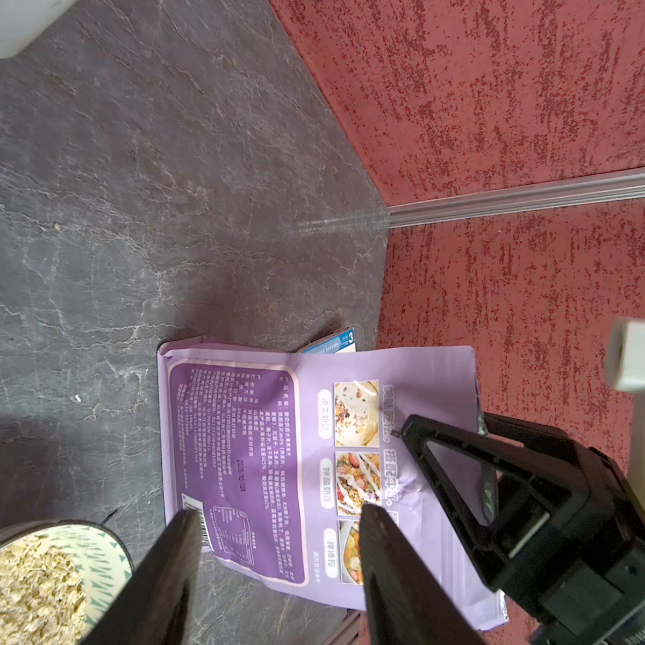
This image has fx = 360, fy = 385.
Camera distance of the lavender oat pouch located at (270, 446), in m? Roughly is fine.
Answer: 0.24
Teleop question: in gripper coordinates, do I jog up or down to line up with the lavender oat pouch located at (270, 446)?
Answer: down
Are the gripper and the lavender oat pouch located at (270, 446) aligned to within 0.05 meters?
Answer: No.
